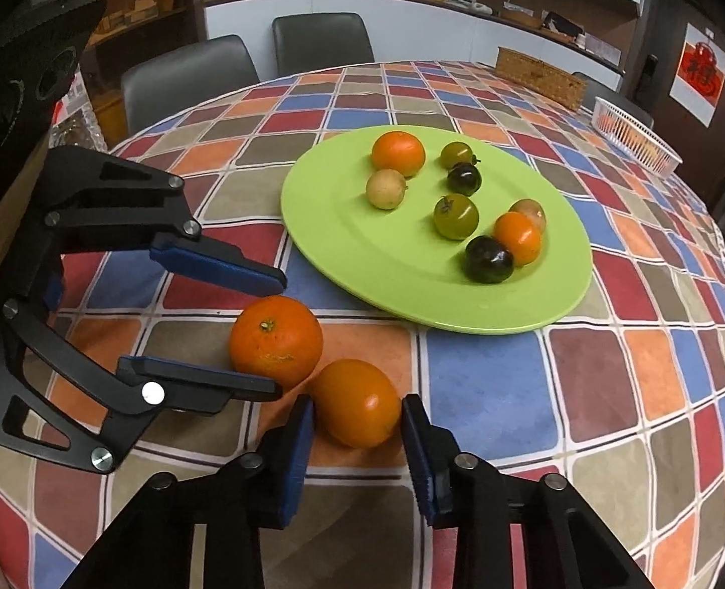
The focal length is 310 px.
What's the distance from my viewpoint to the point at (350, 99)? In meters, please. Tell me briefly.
From the lens, the point at (350, 99) is about 0.372 m away.

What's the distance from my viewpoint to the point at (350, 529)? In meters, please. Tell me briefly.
From the lens, the point at (350, 529) is about 0.097 m away.

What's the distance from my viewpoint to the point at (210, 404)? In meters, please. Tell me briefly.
From the lens, the point at (210, 404) is about 0.092 m away.

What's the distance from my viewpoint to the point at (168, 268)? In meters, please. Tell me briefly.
From the lens, the point at (168, 268) is about 0.110 m away.

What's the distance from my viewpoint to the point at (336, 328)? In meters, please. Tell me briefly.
From the lens, the point at (336, 328) is about 0.153 m away.

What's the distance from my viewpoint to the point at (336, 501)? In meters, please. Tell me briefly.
From the lens, the point at (336, 501) is about 0.104 m away.

